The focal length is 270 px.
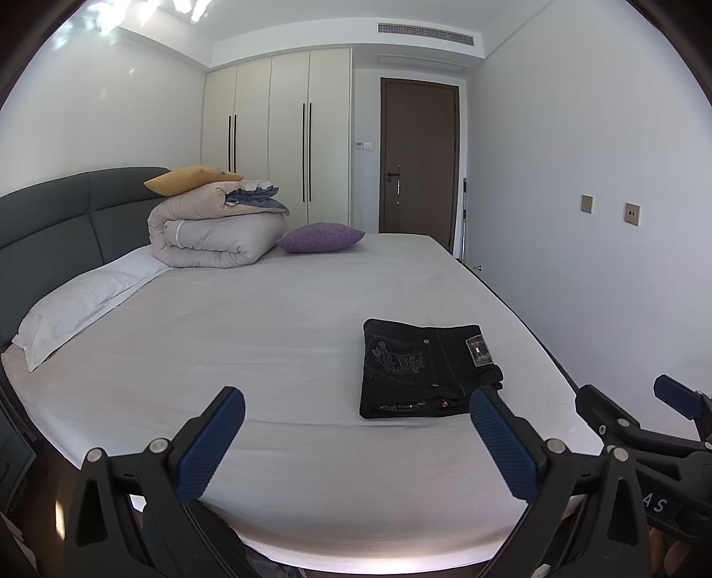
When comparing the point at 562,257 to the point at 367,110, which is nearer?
the point at 562,257

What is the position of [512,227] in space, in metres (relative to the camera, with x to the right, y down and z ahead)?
(1.191, -0.576, 1.748)

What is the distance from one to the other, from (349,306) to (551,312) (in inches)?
53.98

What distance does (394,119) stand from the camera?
7.662 feet

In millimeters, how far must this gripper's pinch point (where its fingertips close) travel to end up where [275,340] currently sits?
491

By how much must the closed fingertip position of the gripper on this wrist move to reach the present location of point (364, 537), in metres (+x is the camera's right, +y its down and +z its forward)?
(0.011, 0.218, 0.083)

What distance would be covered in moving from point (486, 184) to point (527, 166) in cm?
69.1

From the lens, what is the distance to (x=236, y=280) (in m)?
0.935

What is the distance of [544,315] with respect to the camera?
56.16 inches

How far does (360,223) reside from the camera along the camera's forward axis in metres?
2.823

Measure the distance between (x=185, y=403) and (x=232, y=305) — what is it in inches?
15.38

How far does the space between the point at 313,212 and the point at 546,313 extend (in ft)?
6.521

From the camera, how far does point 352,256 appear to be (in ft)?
3.738

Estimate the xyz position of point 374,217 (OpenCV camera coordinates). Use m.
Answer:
(0.220, -0.927, 2.809)

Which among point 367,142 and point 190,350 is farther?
point 367,142

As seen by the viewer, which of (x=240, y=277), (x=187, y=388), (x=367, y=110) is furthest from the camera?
(x=367, y=110)

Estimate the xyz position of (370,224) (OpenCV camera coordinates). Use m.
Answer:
(0.178, -0.858, 2.836)

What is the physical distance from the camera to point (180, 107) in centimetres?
158.0

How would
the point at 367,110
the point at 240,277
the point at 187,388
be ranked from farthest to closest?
1. the point at 367,110
2. the point at 240,277
3. the point at 187,388

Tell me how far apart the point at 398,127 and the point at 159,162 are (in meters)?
2.294

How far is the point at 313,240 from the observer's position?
3.916ft

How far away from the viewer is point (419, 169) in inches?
100.50

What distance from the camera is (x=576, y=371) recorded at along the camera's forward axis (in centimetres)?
108.6

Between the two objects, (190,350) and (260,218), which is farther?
(260,218)

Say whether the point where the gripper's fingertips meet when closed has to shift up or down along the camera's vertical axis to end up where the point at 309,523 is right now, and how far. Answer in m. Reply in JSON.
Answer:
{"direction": "down", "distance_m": 0.212}

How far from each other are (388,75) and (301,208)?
1801mm

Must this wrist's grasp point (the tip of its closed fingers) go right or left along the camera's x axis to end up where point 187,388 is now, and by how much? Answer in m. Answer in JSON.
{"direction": "left", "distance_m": 0.318}
